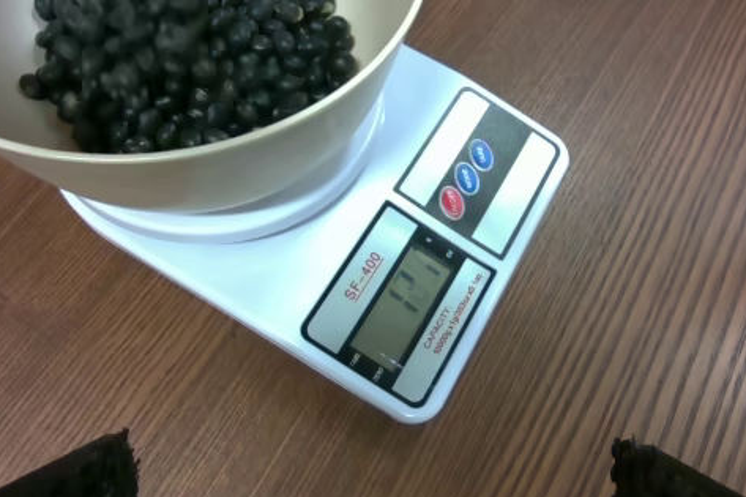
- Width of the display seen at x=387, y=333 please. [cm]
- Approx. 2.0 centimeters.
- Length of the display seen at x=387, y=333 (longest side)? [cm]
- Approx. 5.0 centimeters.
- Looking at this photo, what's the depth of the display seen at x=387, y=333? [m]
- Approx. 0.203 meters.
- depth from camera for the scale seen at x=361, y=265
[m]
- Approx. 0.208 meters.
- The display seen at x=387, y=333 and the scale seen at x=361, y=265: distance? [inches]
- Approx. 1.2 inches.
